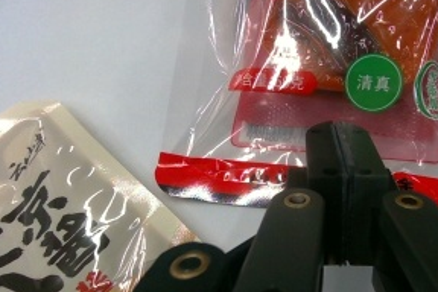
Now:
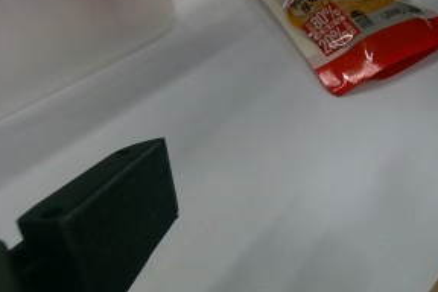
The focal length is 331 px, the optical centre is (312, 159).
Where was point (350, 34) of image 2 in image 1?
out of view
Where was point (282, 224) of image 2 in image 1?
out of view
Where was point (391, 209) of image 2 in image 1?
out of view
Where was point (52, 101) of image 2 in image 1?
out of view
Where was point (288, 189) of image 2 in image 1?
out of view
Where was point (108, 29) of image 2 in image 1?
out of view
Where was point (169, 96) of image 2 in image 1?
out of view
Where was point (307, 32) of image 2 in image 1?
out of view
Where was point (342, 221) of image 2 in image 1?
out of view
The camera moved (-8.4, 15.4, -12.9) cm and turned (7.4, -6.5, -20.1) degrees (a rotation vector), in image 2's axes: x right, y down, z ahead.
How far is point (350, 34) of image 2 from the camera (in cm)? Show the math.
In image 1: out of view, so can't triangulate
Depth by eye ≈ 18.4 cm
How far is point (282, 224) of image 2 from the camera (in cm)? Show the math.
In image 1: out of view, so can't triangulate
Depth by eye ≈ 14.2 cm
